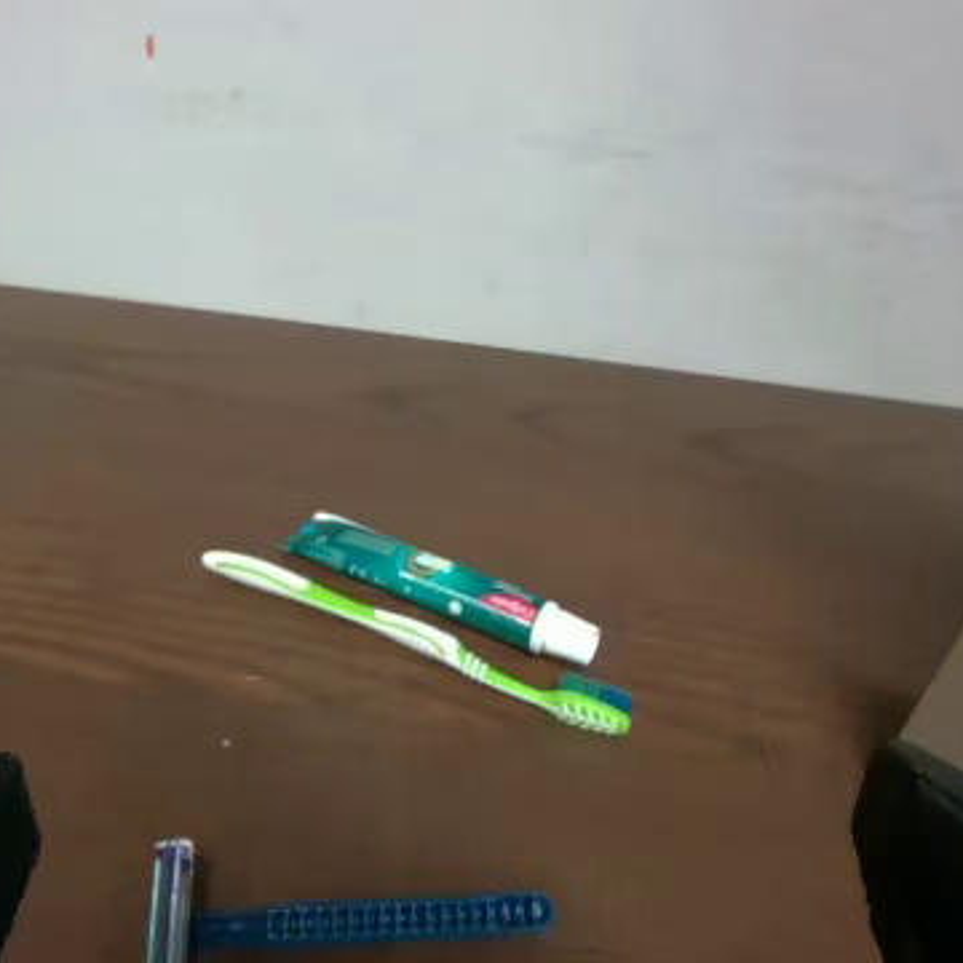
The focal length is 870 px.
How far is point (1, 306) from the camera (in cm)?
58.2
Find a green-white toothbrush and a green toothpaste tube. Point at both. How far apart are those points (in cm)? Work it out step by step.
Green-white toothbrush: at (587, 704), depth: about 32.3 cm
Green toothpaste tube: at (485, 603), depth: about 35.1 cm
Offset across the image: about 4.9 cm
Depth offset = 35.1 - 32.3 = 2.8 cm
Straight-line distance = sqrt(offset across the image^2 + depth offset^2) = sqrt(4.9^2 + 2.8^2) = 5.6 cm
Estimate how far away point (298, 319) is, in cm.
61.6
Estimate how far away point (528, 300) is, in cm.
59.8
